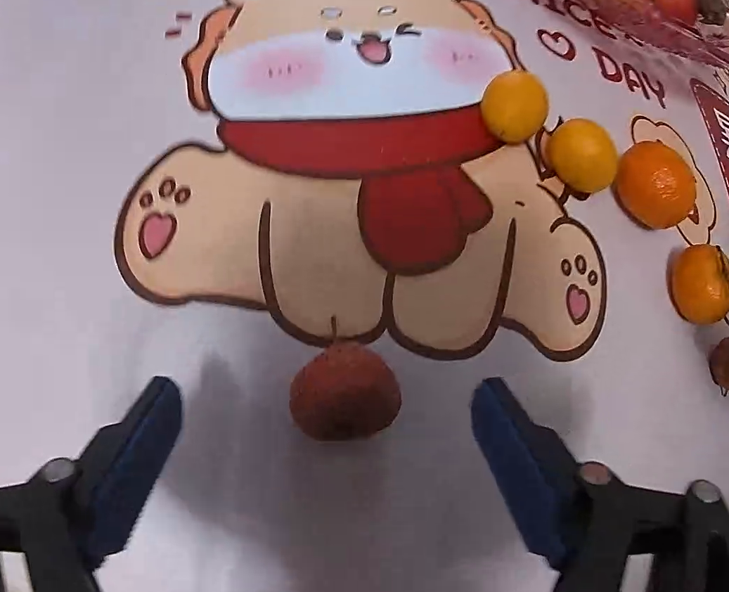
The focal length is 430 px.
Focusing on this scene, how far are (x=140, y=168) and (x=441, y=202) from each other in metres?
0.124

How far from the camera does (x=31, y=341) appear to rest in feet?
0.423

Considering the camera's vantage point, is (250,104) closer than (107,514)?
No

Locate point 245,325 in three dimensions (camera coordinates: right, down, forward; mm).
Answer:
(-41, 10, 146)

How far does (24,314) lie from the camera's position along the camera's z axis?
0.131 meters

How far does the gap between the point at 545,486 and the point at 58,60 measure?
0.269 m

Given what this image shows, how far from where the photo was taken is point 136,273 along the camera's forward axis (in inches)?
5.64

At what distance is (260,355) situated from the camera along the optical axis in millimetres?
144

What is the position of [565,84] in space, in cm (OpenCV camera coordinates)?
(12.1, -12.0, 21.1)

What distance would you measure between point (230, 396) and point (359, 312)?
54mm

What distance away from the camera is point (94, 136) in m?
0.154

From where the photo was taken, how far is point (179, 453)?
0.429 ft

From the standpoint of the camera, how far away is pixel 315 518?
0.133 m

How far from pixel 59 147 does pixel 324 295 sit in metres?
0.138

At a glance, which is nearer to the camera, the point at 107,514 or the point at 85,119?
the point at 107,514

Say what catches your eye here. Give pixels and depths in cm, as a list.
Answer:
- small red-brown lychee (344, 392): 11.9 cm

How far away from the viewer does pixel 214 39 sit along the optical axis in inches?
7.01

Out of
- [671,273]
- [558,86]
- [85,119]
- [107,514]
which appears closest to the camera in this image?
[107,514]
